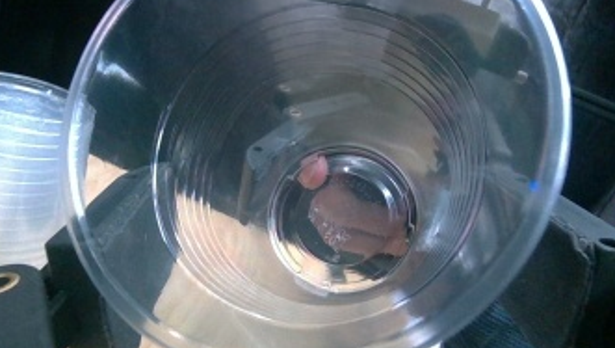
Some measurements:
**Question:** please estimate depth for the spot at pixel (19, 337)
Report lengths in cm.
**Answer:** 5.2 cm

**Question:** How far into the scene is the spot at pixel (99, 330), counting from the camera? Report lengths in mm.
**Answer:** 71 mm

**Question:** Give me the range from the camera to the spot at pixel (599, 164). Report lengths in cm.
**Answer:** 126.6 cm

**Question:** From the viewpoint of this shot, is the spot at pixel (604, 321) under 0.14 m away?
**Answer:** Yes

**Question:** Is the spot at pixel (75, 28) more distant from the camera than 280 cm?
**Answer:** No

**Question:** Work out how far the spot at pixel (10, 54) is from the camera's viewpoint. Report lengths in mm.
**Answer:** 1175 mm

